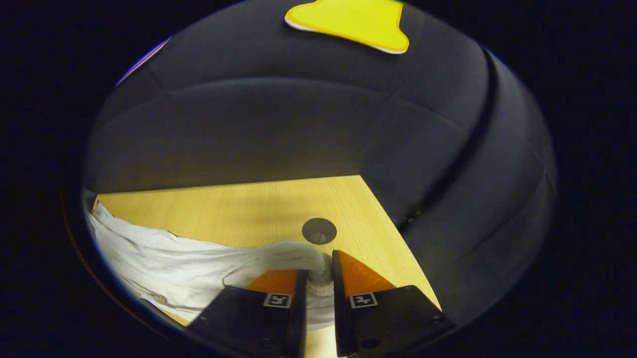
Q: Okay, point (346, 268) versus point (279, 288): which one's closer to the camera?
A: point (279, 288)
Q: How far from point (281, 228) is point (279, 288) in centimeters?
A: approximately 16.1 cm
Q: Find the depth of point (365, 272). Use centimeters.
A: approximately 9.0 cm
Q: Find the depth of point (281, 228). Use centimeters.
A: approximately 22.9 cm
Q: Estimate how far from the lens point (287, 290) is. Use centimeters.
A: approximately 7.0 cm
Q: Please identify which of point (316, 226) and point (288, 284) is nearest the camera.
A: point (288, 284)
